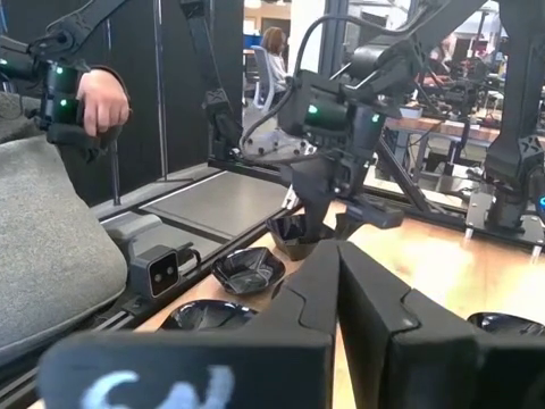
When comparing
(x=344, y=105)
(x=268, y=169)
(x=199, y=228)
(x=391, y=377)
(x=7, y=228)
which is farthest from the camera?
(x=199, y=228)

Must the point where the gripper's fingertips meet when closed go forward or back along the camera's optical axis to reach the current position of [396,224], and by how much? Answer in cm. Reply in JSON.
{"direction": "forward", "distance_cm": 35.8}

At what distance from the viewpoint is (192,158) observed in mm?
3098

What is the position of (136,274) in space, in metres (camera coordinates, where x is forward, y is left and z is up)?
(0.408, 0.145, -0.075)

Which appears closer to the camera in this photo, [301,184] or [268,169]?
[301,184]

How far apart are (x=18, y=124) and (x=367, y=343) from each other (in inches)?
28.14

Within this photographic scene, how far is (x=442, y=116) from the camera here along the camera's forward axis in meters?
1.778

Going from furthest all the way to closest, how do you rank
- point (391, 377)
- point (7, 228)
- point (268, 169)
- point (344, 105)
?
1. point (268, 169)
2. point (7, 228)
3. point (344, 105)
4. point (391, 377)

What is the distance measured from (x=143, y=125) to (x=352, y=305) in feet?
8.982

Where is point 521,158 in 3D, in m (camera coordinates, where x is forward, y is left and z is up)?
(0.555, -0.397, 0.073)

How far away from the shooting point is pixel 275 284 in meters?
0.449

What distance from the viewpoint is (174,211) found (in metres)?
2.497

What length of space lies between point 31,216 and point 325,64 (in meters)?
0.554

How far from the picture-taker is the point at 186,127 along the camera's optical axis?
295.2 centimetres

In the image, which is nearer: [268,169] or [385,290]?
[385,290]

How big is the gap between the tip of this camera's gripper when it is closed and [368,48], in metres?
0.410

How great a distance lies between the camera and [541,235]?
0.593 metres

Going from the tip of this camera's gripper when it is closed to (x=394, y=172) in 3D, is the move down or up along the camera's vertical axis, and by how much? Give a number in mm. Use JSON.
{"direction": "up", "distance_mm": 79}

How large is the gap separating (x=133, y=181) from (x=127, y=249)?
1.987m

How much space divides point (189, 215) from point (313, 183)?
2.080 m

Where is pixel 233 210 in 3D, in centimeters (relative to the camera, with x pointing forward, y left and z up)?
(255.4, 26.2, -4.2)

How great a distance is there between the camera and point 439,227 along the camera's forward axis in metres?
0.652

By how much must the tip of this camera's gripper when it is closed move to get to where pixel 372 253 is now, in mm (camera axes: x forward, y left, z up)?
(450, -137, -58)

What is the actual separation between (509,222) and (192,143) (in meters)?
2.713

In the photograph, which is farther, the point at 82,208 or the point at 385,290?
the point at 82,208

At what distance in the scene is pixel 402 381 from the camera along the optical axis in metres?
0.056

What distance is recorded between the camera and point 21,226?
57.0cm
